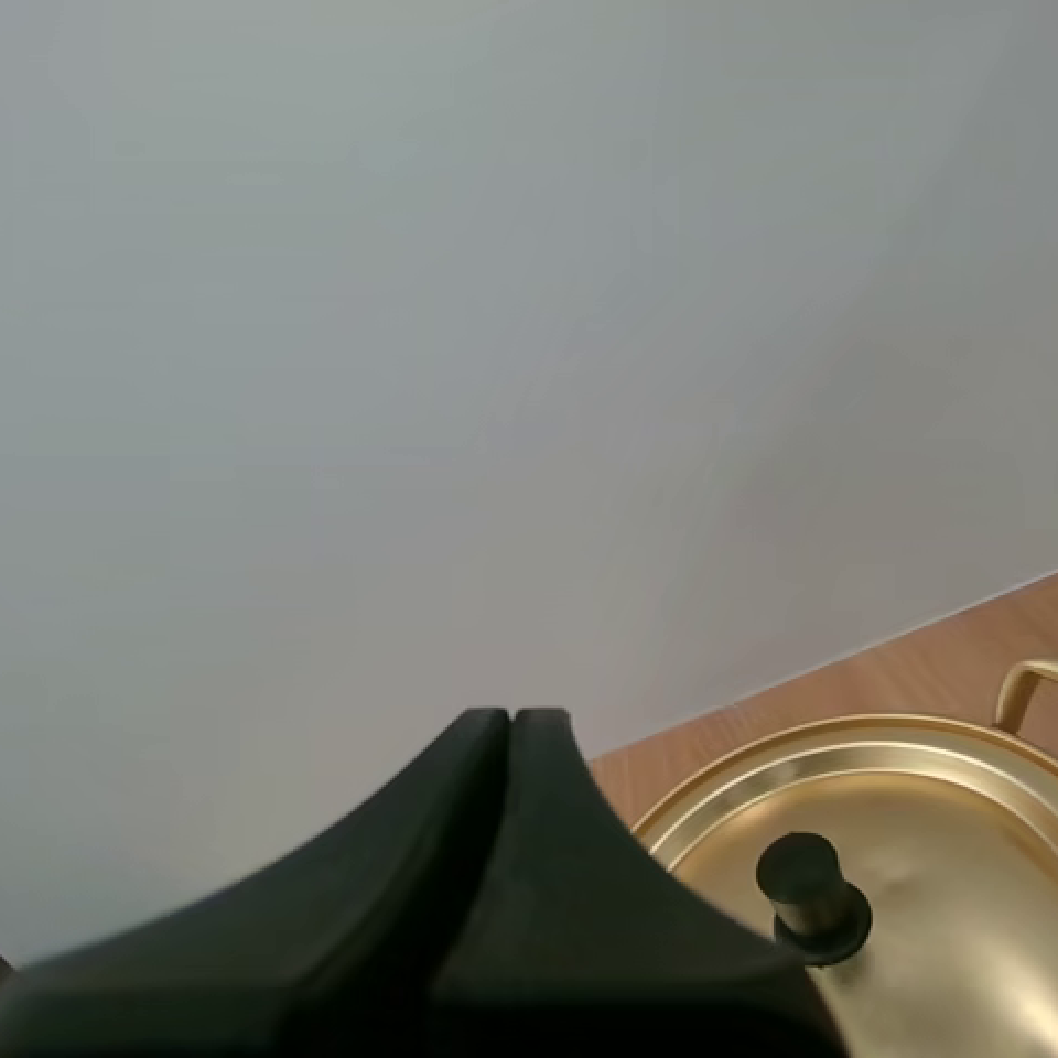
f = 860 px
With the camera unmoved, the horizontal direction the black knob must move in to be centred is left.
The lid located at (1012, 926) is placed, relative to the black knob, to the right in this shot.
